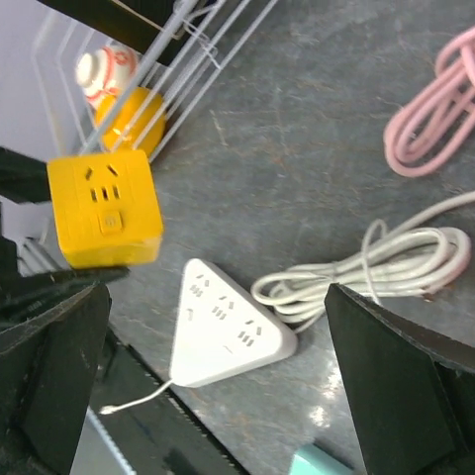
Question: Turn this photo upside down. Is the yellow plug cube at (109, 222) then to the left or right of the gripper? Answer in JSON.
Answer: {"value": "right"}

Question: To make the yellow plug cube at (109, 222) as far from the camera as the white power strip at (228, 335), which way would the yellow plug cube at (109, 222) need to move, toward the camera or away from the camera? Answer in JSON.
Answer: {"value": "away from the camera"}

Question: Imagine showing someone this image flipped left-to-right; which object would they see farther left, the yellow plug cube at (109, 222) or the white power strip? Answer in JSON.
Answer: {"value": "the white power strip"}

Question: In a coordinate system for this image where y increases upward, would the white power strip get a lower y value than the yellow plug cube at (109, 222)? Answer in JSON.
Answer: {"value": "yes"}

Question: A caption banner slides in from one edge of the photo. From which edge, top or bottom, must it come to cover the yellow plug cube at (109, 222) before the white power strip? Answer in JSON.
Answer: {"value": "top"}

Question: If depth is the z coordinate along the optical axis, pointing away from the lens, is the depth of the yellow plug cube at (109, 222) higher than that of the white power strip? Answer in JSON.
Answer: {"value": "no"}

